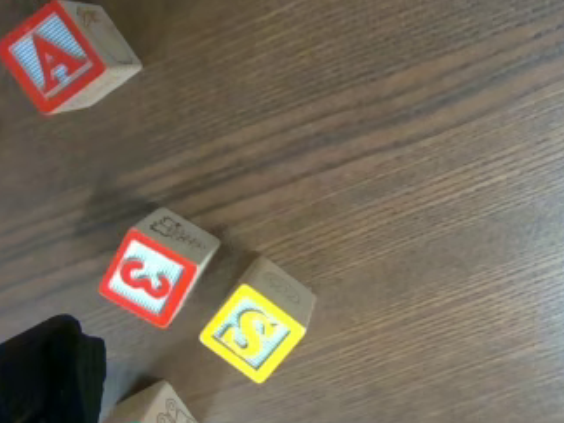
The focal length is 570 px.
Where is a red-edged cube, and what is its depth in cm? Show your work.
Pixel: (167, 249)
Edge pixels: (130, 310), (185, 219)
Apparent size = sqrt((185 - 130)^2 + (310 - 219)^2) = 106 px
True size ≈ 4.0 cm
Depth = focal length * true size / apparent size = 570 * 4.0 / 106 = 21.5 cm
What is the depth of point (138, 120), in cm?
23.2
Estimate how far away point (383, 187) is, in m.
0.233
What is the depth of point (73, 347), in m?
0.086
